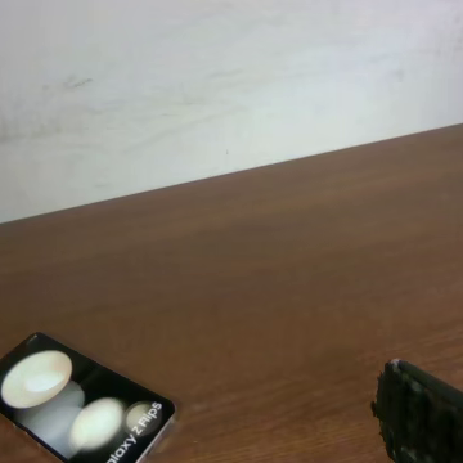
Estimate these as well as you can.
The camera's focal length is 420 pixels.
Where's the phone relative to the claw, left or right?
A: right
B: left
-> B
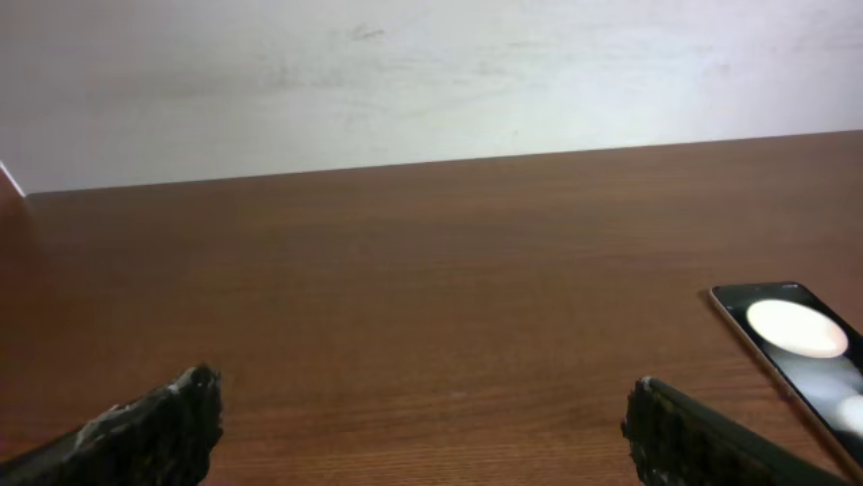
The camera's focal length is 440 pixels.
Where's the phone relative to the claw, left or right?
A: left
B: right
-> B
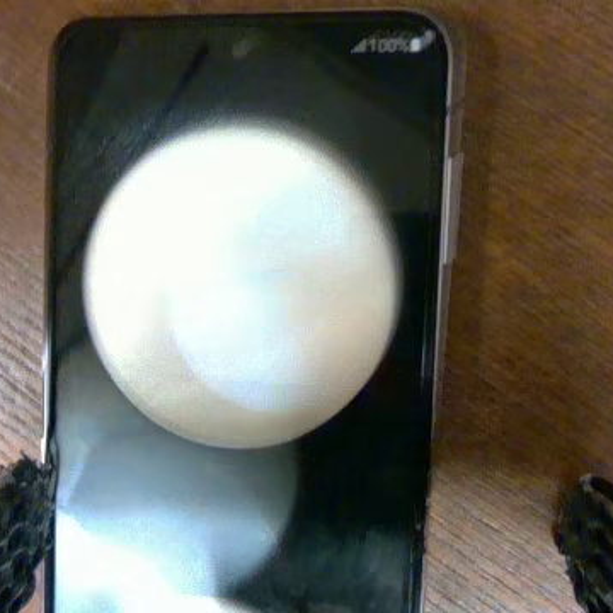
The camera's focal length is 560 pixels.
Where's the phone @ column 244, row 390 relative to the claw, left or right?
A: right
B: left
-> B
